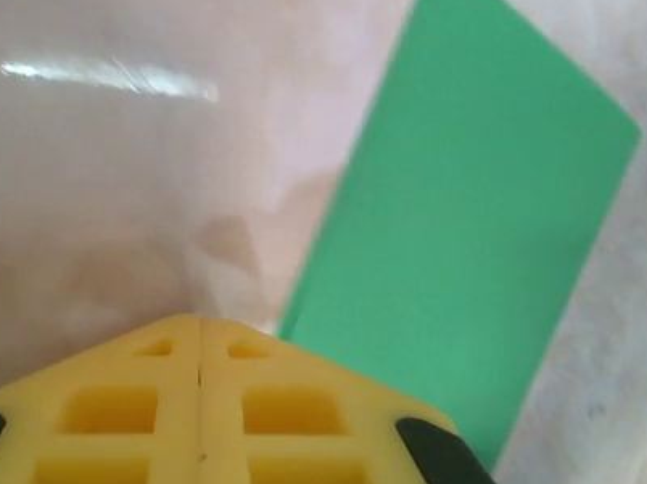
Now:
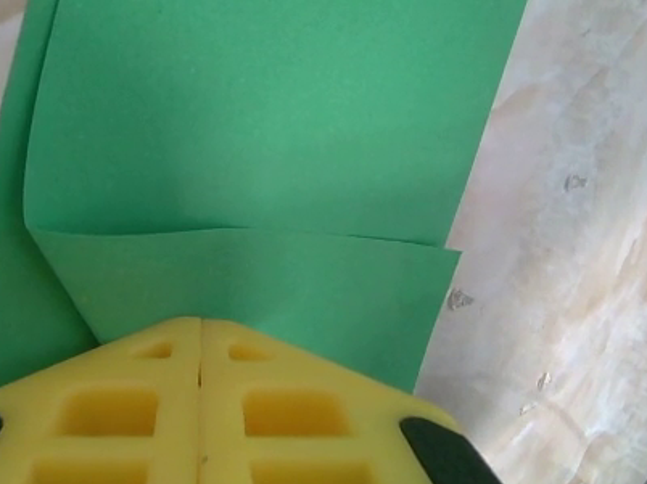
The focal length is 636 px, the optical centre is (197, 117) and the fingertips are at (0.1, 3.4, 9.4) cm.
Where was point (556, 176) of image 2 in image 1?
[581, 405]
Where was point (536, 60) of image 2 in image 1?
[571, 315]
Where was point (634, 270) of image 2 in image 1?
out of view
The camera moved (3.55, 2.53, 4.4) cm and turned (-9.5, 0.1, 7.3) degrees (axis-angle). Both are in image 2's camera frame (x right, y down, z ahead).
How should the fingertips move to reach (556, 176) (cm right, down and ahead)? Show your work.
Match in image 1: (581, 405)
Lens distortion: small
Corrected for the turn = (581, 405) rotated by (9.5, -0.1, -7.3) degrees = (585, 239)
Disparity in y = 239 − 176 = 63 px
Pixels from centre = 239 − 117 = 122 px
Depth = (focal length × move down − pixels from centre × move ahead) / disparity = (636 × 2.53 − 122 × 4.4) / 63 = (1609.08 − 536.8) / 63 = 1072.28 / 63 = 17.0 cm
Right of the camera = (x − centre x) × depth / focal length = (556 − 197) × 17.0 / 636 = 9.6 cm
Down from the camera = (y − centre y) × depth / focal length = (176 − 117) × 17.0 / 636 = 1.6 cm
Offset = (right, down, depth) − fingertips = (9.6, 1.6, 17.0) − (0.1, 3.4, 9.4) = (9.5, -1.8, 7.6) cm
Is that point where the fingertips would close? no
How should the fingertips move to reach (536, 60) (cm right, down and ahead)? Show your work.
Match in image 1: (571, 315)
Lens distortion: small
Corrected for the turn = (571, 315) rotated by (9.5, -0.1, -7.3) degrees = (573, 157)
Disparity in y = 157 − 60 = 97 px
Pixels from centre = 157 − 117 = 40 px
Depth = (focal length × move down − pixels from centre × move ahead) / disparity = (636 × 2.53 − 40 × 4.4) / 97 = (1609.08 − 176) / 97 = 1433.08 / 97 = 14.8 cm
Right of the camera = (x − centre x) × depth / focal length = (536 − 197) × 14.8 / 636 = 7.9 cm
Down from the camera = (y − centre y) × depth / focal length = (60 − 117) × 14.8 / 636 = -1.3 cm
Offset = (right, down, depth) − fingertips = (7.9, -1.3, 14.8) − (0.1, 3.4, 9.4) = (7.8, -4.7, 5.4) cm
Is that point where the fingertips would close? no
